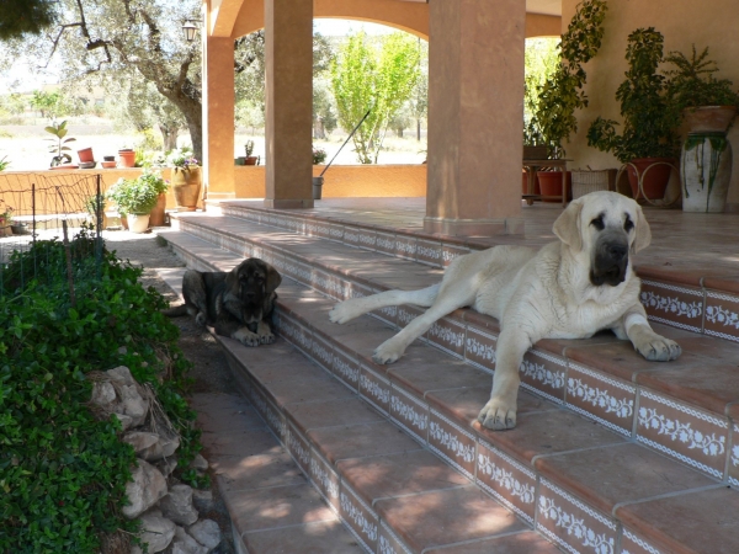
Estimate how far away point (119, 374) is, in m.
3.375
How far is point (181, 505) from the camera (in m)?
3.264
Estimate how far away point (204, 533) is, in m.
3.227
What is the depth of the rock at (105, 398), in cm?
316.9
